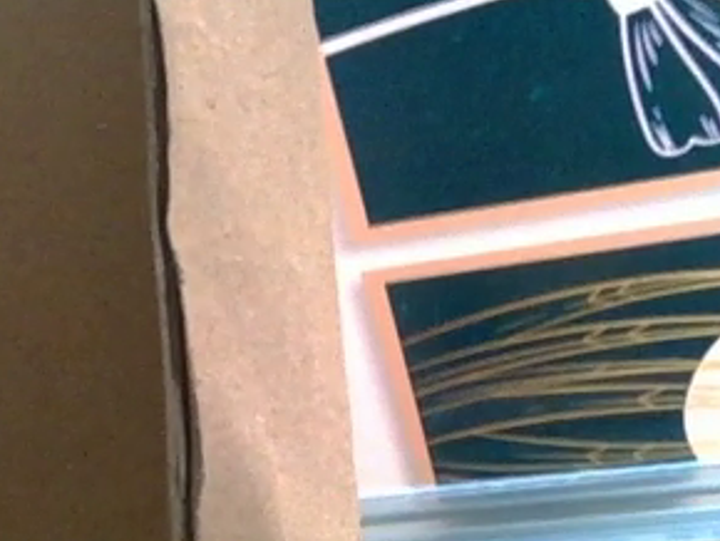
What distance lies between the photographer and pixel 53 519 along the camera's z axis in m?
0.14

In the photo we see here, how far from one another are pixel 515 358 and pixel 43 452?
1.570 ft

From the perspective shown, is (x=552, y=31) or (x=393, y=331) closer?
(x=552, y=31)

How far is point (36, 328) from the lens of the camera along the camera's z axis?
14.0 cm

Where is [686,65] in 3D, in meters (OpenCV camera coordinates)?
(0.140, -0.087, 0.458)

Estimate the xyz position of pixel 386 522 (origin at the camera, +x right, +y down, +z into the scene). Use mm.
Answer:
(19, 181, 695)

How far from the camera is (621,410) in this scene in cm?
63.4

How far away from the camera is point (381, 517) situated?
0.70 m

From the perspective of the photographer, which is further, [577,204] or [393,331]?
[393,331]

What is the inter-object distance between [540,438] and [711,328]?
0.13 meters

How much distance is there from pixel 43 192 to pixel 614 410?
1.773ft

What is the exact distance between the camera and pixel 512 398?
2.041 feet

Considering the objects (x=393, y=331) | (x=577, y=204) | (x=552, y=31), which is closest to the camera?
(x=552, y=31)

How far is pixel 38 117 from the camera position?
0.15 metres

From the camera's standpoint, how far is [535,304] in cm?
56.2

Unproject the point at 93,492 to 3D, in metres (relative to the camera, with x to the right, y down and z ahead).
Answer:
(-0.038, 0.032, 0.135)

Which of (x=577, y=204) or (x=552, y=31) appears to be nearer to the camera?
(x=552, y=31)

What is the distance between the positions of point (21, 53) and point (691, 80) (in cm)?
37.3

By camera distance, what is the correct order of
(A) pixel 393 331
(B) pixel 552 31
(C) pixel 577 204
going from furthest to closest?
(A) pixel 393 331 > (C) pixel 577 204 > (B) pixel 552 31

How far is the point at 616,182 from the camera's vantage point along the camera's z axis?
503 millimetres

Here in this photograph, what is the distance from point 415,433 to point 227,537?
58.0cm

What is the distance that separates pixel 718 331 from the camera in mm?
581

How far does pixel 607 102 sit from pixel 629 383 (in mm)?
210
